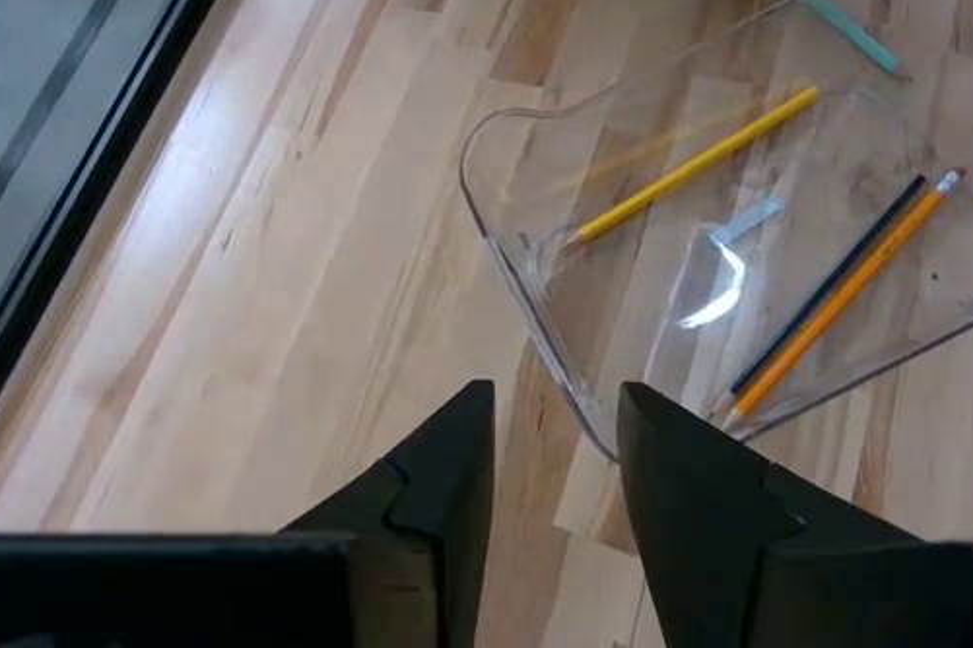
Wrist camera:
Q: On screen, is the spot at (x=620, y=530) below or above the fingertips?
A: below
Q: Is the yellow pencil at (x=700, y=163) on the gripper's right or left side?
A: right
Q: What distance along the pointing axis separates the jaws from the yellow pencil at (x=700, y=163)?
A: about 27.5 centimetres
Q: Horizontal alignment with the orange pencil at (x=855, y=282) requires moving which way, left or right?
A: right
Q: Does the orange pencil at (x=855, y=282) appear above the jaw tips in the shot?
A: yes
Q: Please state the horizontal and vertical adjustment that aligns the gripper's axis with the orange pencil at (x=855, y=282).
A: right: 17.2 centimetres, then down: 4.7 centimetres
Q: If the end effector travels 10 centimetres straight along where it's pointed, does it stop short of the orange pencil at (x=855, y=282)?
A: yes
